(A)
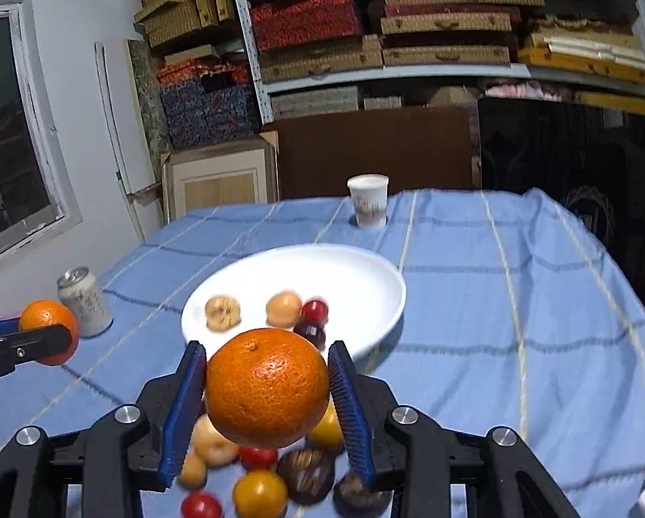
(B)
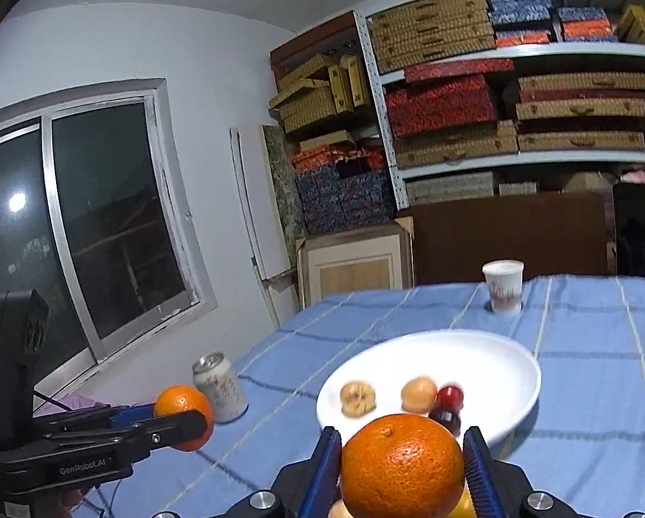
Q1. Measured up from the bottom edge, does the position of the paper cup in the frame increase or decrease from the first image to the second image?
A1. Decrease

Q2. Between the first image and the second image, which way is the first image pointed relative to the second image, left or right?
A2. Right

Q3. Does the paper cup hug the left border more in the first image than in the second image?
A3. Yes

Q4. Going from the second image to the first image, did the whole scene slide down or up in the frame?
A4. Up

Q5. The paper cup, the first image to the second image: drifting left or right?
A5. Right

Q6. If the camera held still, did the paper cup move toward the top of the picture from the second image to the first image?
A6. Yes

